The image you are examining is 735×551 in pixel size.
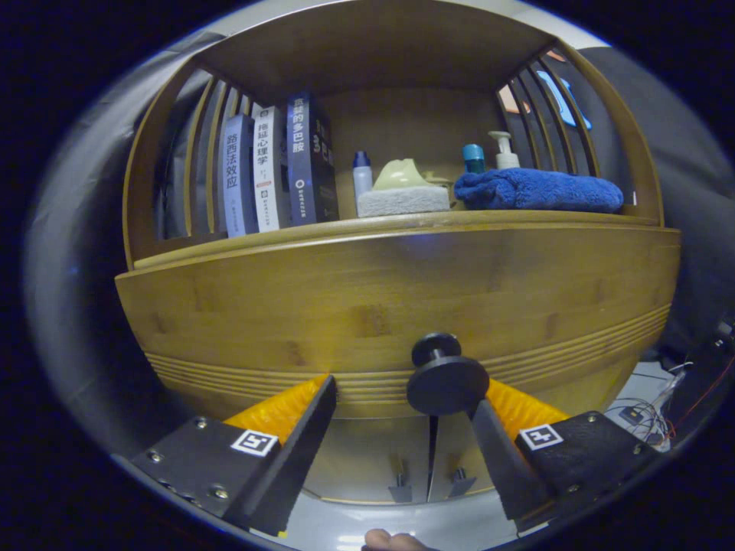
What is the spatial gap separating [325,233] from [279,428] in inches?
4.64

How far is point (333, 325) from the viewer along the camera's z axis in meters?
0.140

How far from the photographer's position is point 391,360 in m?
0.143

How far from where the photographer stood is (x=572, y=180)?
17.3 centimetres

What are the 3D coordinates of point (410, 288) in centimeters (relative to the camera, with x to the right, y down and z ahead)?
(2.3, 0.8, 13.2)

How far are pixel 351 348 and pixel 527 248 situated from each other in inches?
4.88

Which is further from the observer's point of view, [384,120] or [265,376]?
[384,120]

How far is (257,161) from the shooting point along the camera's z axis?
0.316m

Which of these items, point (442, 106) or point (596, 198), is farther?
point (442, 106)

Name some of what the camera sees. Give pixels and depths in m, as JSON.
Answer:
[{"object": "pump bottle", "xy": [505, 150], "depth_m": 0.359}, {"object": "pale sponge block", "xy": [402, 200], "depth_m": 0.169}, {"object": "teal-capped bottle", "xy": [472, 159], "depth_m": 0.358}, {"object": "small bottle", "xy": [362, 174], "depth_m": 0.374}, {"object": "folded blue towel", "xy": [537, 191], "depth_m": 0.178}]

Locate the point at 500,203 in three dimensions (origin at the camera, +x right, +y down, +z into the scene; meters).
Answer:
(0.123, -0.080, 0.205)

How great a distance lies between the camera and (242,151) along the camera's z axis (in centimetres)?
30.4

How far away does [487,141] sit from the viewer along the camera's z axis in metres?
0.425

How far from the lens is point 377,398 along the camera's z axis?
0.146 metres

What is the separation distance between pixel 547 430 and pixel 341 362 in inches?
4.75

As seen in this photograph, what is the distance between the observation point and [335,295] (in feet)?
0.446

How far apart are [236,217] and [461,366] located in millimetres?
360

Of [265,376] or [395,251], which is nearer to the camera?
[395,251]
